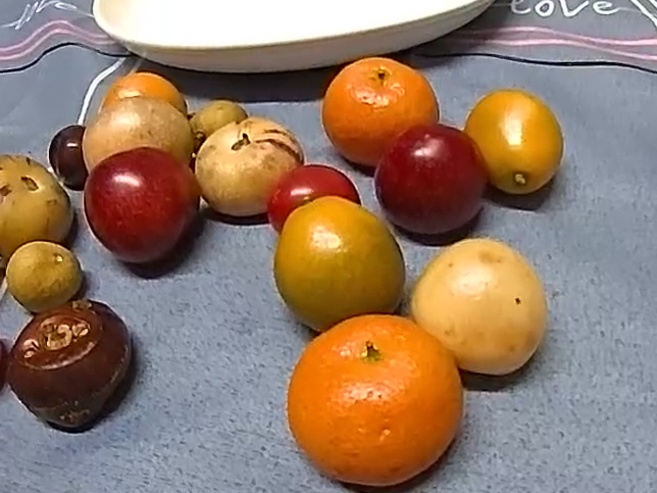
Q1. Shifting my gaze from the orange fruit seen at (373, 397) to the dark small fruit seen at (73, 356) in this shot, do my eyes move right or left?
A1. left

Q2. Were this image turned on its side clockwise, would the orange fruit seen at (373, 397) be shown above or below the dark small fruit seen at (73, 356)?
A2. below

